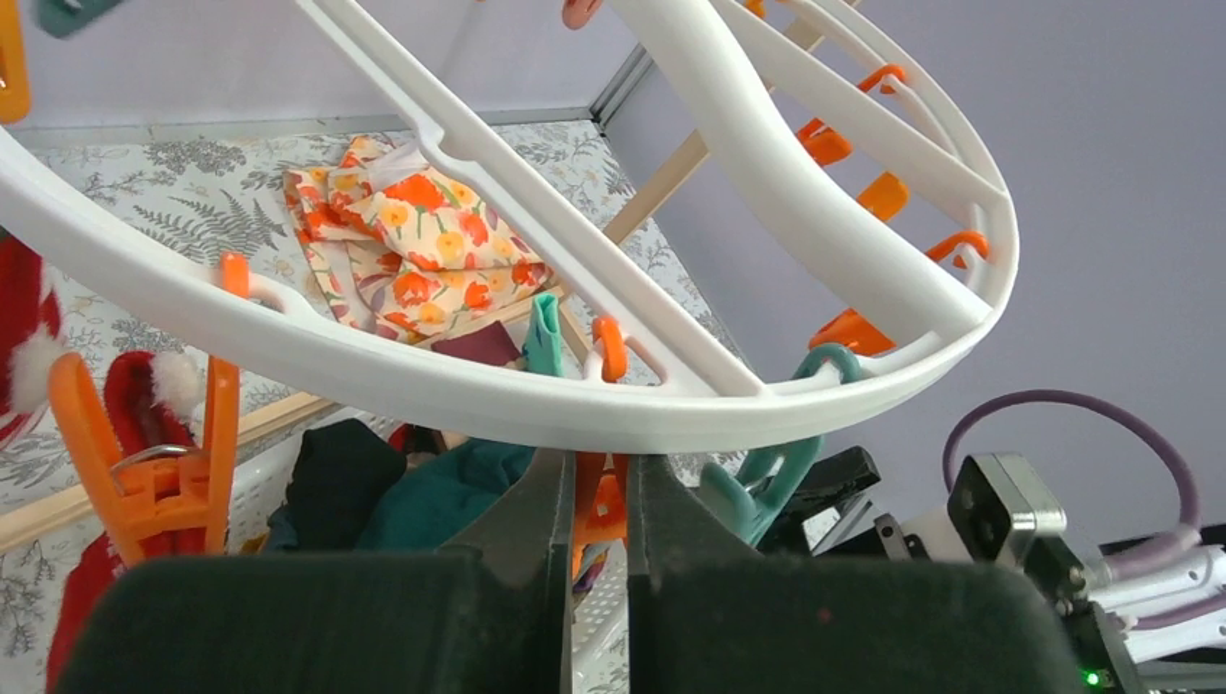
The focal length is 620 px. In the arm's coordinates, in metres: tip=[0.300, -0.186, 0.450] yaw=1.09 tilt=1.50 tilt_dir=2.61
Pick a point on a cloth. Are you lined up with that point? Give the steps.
Cloth: at (346, 469)
Spot straight below the gripper: (607, 431)
Gap right in the picture ≈ -0.014 m
Gap up in the picture ≈ 0.108 m (as if seen from straight overhead; perspective puts the point's pixel below the landing spot)
Picture right, in the arm's axes = (cos(yaw), sin(yaw)) = (cos(1.09), sin(1.09)) = (0.462, 0.887)
Picture up, in the arm's axes = (-sin(yaw), cos(yaw)) = (-0.887, 0.462)
Move = gap right × picture right + gap up × picture up = -0.014 × (0.462, 0.887) + 0.108 × (-0.887, 0.462) = (-0.102, 0.037) m
Goal = tip + move = (0.300, -0.186) + (-0.102, 0.037) = (0.198, -0.149) m
Distance to move = √((-0.102)² + 0.037²) = 0.109 m
Lined up (within 0.02 m)? 0.109 ≥ 0.02, so no
